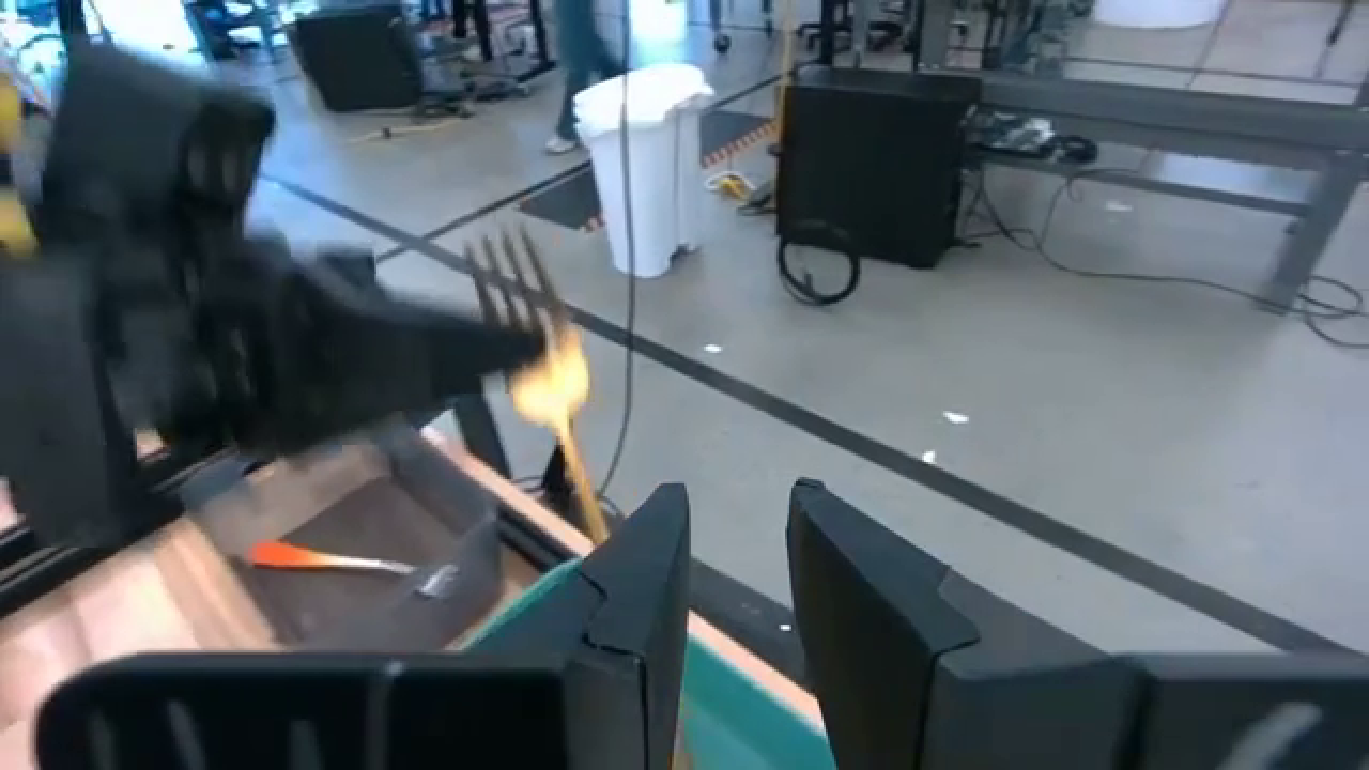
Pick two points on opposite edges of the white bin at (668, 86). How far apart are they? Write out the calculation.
True size ≈ 61.6 cm
Opposite edges: (634, 70), (681, 248)
Apparent size = √((681 - 634)² + (248 - 70)²) = 184 px
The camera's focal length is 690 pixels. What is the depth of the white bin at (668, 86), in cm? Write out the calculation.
Distance = focal length × true size / apparent size = 690 × 61.6 / 184 = 231.0 cm
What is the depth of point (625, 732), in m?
0.052
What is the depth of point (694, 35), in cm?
487.7
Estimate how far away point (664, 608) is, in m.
0.070
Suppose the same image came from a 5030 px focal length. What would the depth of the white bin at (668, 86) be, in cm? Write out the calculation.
Distance = focal length × true size / apparent size = 5030 × 61.6 / 184 = 1684.0 cm
